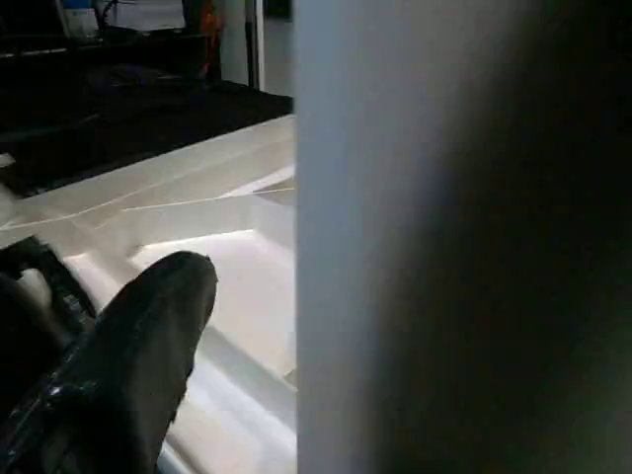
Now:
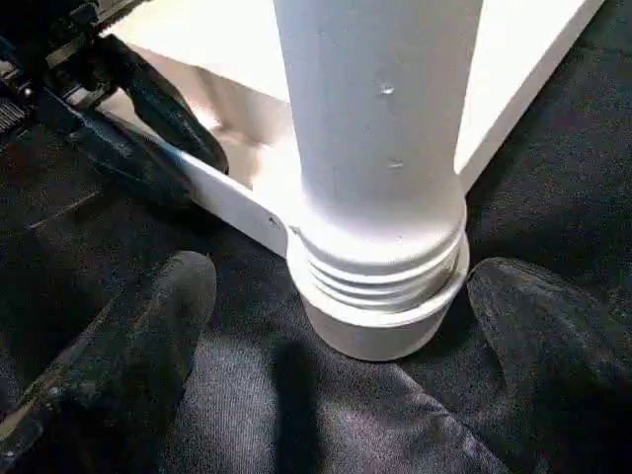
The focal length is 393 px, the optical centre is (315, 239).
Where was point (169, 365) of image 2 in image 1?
on the gripper
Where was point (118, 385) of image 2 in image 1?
on the gripper
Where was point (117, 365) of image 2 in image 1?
on the gripper
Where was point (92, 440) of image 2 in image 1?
on the gripper
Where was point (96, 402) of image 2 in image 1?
on the gripper
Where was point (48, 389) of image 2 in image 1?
on the gripper
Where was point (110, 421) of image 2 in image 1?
on the gripper
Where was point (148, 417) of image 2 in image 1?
on the gripper
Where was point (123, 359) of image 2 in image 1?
on the gripper
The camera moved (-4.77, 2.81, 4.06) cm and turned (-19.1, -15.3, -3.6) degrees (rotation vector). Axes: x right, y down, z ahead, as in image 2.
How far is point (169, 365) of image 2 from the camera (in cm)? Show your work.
In image 1: it moves with the camera, so can't triangulate
Estimated depth: about 7.6 cm
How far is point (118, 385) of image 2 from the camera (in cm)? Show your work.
In image 1: it moves with the camera, so can't triangulate
Estimated depth: about 6.3 cm
